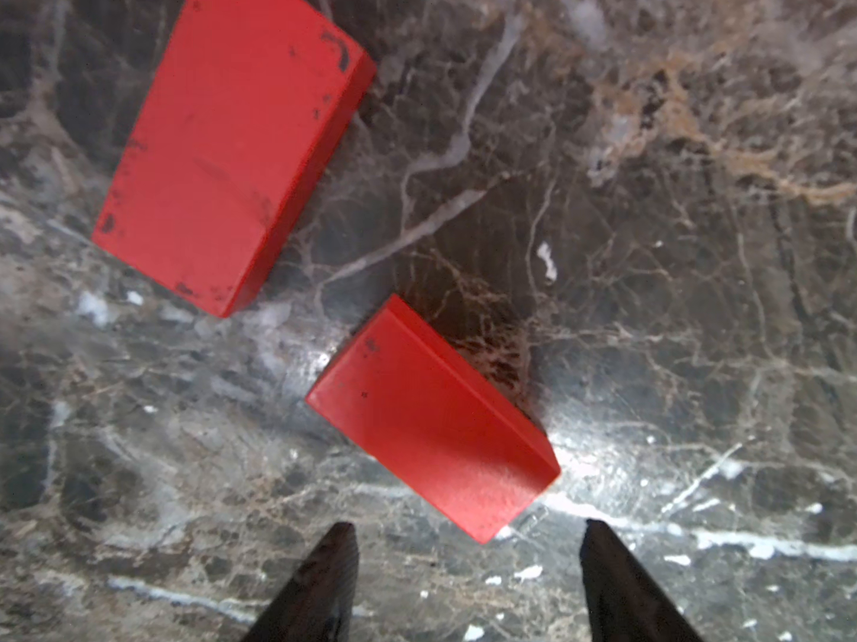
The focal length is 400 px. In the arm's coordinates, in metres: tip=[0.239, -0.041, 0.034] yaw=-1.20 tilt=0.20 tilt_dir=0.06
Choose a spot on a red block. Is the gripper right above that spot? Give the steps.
Red block: pixel (400, 392)
Where the gripper would land: (465, 513)
Gap right in the picture ≈ -0.015 m
Gap up in the picture ≈ 0.033 m
Picture right, in the arm's axes = (cos(yaw), sin(yaw)) = (cos(-1.20), sin(-1.20)) = (0.362, -0.932)
Picture up, in the arm's axes = (-sin(yaw), cos(yaw)) = (0.932, 0.362)
Move = gap right * picture right + gap up * picture up = -0.015 * (0.362, -0.932) + 0.033 * (0.932, 0.362) = (0.025, 0.026) m
Target = tip + move = (0.239, -0.041) + (0.025, 0.026) = (0.264, -0.015) m
Distance to move = sqrt(0.025^2 + 0.026^2) = 0.036 m
Lined up (within 0.02 m)? 0.036 >= 0.02, so no
